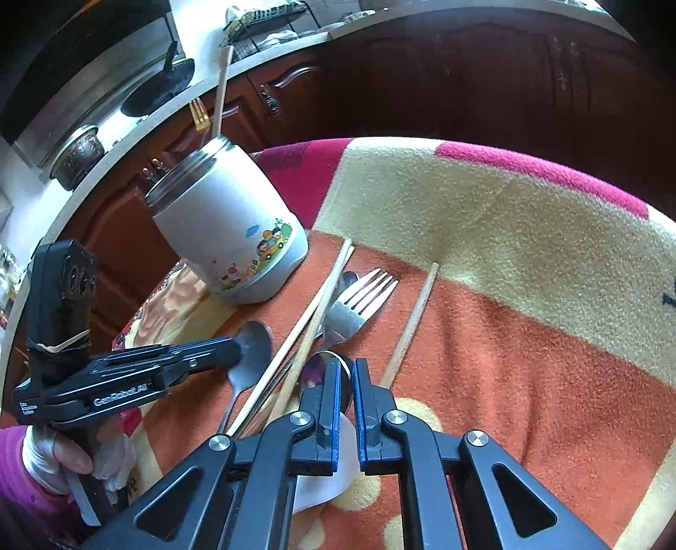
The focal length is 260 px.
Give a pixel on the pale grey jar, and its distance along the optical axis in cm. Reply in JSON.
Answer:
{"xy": [228, 229], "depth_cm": 16.7}

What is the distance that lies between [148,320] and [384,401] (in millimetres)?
362

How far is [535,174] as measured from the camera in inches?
4.46

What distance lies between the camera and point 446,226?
6.23 inches

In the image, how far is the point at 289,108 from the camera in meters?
0.71

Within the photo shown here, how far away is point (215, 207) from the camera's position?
0.15m

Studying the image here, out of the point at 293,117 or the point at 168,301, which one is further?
the point at 293,117

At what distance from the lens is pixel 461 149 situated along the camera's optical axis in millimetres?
150

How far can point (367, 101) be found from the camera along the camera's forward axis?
32.00 inches

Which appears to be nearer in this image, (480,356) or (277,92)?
(480,356)

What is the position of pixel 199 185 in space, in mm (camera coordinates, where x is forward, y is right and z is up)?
(143, -93, 76)

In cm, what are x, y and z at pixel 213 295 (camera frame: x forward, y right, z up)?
(25.3, -13.4, 0.5)

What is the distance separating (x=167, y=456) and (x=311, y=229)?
25.0 cm

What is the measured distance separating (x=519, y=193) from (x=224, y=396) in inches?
9.72

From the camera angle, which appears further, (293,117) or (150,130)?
(293,117)

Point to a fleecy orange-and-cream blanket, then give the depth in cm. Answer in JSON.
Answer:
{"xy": [528, 339], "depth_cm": 11.4}

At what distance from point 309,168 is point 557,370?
0.917 feet

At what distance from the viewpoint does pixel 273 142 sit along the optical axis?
744 mm

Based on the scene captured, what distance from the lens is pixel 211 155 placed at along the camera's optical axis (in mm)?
143
